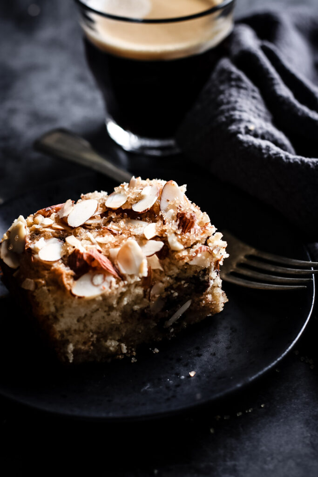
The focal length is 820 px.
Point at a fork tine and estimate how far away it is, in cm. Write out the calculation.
Position in the image: (258, 284)
Endpoints: (221, 278), (305, 287)
Apparent span = sqrt((305 - 221)^2 + (287 - 278)^2) = 84 px
Physical span: about 3.7 cm
Depth = focal length * physical span / apparent span = 820 * 3.7 / 84 = 36.1 cm
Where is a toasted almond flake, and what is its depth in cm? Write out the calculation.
Position in the image: (88, 286)
Endpoints: (72, 286), (108, 286)
Apparent span = 108 - 72 = 36 px
Physical span: about 1.4 cm
Depth = focal length * physical span / apparent span = 820 * 1.4 / 36 = 31.9 cm
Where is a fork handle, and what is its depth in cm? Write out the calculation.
Position in the image: (78, 153)
Endpoints: (42, 135), (130, 178)
Apparent span = sqrt((130 - 42)^2 + (178 - 135)^2) = 98 px
Physical span: about 5.0 cm
Depth = focal length * physical span / apparent span = 820 * 5.0 / 98 = 41.8 cm
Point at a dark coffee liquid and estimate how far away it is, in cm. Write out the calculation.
Position in the image: (149, 88)
Endpoints: (98, 85), (198, 92)
Apparent span = sqrt((198 - 98)^2 + (92 - 85)^2) = 100 px
Physical span: about 5.3 cm
Depth = focal length * physical span / apparent span = 820 * 5.3 / 100 = 43.5 cm
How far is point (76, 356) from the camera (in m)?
0.332
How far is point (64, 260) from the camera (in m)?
0.327
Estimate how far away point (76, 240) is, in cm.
33.2
